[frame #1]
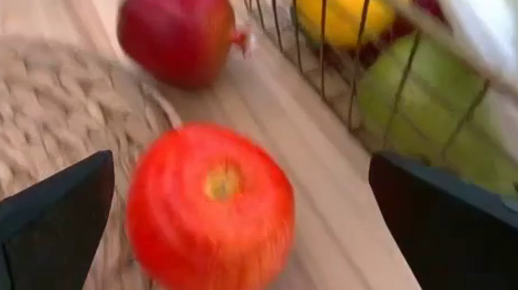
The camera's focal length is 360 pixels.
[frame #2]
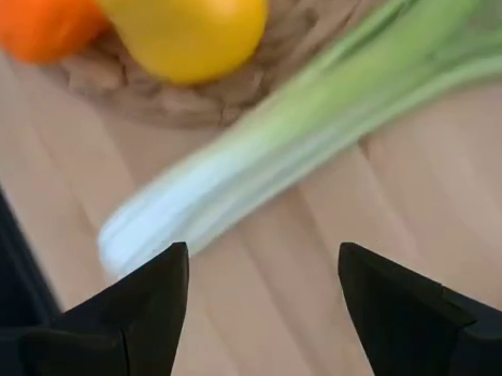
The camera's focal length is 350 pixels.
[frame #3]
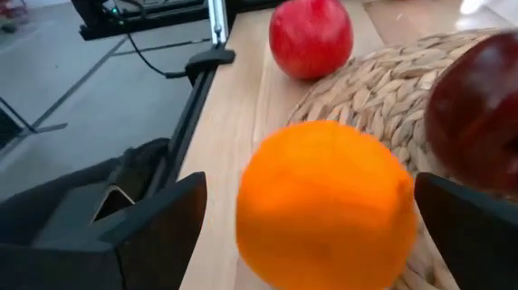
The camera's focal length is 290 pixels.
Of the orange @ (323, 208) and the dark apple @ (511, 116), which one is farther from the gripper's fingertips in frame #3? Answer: The dark apple
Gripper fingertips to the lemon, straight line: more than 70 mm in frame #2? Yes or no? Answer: Yes
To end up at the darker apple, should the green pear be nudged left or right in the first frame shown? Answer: Left
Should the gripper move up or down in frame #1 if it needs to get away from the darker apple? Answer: Down
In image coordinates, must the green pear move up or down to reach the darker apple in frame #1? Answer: Up
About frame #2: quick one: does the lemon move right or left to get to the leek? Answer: Right
